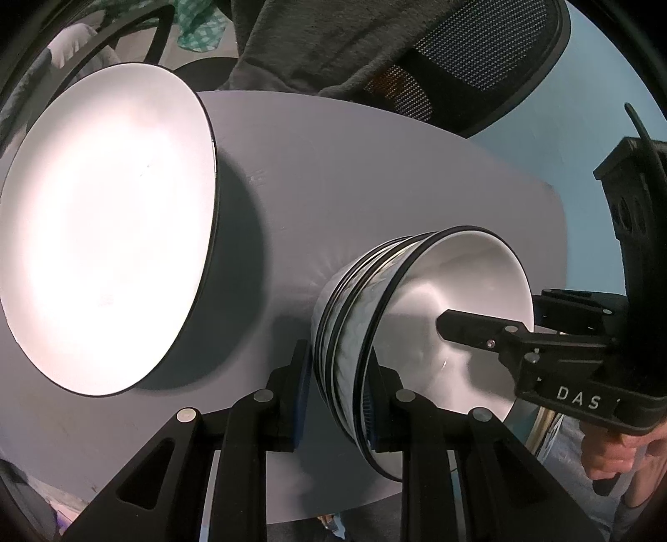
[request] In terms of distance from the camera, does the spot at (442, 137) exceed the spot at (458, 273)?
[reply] yep
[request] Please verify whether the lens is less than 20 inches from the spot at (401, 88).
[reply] yep
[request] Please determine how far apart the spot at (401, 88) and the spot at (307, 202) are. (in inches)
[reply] 10.3
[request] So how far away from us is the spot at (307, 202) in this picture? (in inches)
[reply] 5.9
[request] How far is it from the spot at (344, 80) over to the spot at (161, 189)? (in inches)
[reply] 11.7
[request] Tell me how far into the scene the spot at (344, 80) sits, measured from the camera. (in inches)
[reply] 10.6
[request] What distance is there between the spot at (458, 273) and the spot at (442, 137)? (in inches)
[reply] 5.4
